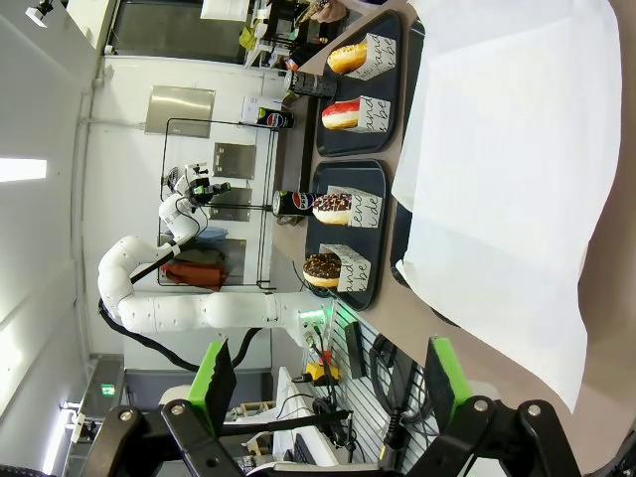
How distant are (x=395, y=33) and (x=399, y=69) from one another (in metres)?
0.073

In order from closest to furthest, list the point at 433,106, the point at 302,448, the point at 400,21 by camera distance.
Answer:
the point at 433,106 < the point at 400,21 < the point at 302,448

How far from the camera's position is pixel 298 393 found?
114.9 cm

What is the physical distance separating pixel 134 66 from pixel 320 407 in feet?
13.456

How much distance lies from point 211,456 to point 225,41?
14.819 feet

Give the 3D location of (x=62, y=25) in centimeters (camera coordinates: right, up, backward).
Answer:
(-246.6, 211.7, -233.4)

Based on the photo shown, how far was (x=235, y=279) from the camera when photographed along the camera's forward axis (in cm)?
421.0

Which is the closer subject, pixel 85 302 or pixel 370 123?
pixel 370 123

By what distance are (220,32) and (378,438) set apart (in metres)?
4.351

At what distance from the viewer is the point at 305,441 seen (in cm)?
97.0

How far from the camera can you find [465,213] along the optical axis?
1.265 feet

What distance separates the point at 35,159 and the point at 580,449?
12.084ft

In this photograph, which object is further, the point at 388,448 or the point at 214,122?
the point at 214,122

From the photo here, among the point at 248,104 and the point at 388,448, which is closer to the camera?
the point at 388,448

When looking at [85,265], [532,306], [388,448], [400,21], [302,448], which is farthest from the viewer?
[85,265]

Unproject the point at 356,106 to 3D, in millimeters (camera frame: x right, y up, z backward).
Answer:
(60, 221, -544)

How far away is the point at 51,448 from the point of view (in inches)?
91.63

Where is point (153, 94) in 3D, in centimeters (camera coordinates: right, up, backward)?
(-187.6, 171.1, -354.7)

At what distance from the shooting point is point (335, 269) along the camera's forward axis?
623 millimetres

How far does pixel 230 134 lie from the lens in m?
3.885

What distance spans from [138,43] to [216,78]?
43.46 inches

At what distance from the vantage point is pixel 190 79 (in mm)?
3635

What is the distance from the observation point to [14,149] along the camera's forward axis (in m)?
2.103
